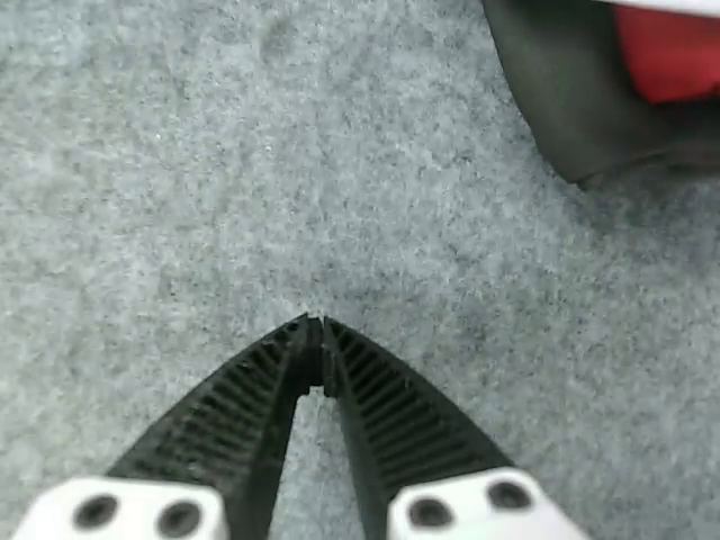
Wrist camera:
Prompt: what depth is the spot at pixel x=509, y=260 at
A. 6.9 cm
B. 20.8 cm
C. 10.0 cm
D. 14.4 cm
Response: D. 14.4 cm

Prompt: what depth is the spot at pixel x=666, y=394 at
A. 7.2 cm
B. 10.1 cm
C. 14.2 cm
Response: C. 14.2 cm

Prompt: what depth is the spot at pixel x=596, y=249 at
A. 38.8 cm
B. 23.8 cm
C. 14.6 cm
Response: C. 14.6 cm

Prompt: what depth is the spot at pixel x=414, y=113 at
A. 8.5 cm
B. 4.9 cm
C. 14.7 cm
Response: C. 14.7 cm

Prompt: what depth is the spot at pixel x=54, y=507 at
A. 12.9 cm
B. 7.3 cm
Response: B. 7.3 cm

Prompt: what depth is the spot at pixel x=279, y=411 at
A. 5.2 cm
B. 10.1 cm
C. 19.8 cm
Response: B. 10.1 cm

